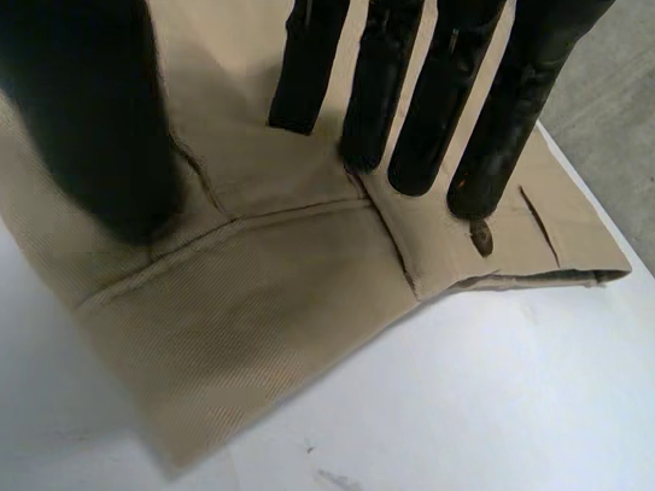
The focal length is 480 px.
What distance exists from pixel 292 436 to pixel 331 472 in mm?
15

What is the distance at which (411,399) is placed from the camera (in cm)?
16.4

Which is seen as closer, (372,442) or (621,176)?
(372,442)

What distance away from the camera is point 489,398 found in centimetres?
19.2

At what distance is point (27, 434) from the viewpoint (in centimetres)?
9.3

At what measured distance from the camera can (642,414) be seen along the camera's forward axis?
279 mm

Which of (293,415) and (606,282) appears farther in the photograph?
(606,282)

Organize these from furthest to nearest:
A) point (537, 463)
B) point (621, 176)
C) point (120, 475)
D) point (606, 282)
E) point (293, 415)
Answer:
point (621, 176) → point (606, 282) → point (537, 463) → point (293, 415) → point (120, 475)

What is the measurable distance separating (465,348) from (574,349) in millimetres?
106

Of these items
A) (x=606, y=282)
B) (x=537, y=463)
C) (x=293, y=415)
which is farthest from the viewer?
(x=606, y=282)

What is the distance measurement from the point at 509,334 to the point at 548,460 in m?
0.055

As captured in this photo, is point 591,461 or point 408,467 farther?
point 591,461

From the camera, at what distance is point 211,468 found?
0.111 meters

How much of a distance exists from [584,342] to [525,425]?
0.109 m

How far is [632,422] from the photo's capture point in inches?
10.40

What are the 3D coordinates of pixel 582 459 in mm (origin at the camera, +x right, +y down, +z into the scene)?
(111, 93, 211)

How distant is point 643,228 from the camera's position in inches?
20.43

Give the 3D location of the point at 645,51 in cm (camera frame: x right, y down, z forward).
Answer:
(34.6, -21.1, 51.0)

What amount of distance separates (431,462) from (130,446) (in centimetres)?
9.5

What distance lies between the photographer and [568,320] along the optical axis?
281mm

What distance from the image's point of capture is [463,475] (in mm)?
160

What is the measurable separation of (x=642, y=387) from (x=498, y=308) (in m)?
0.147

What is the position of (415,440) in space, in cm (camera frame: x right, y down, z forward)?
(2.8, 6.3, 15.5)
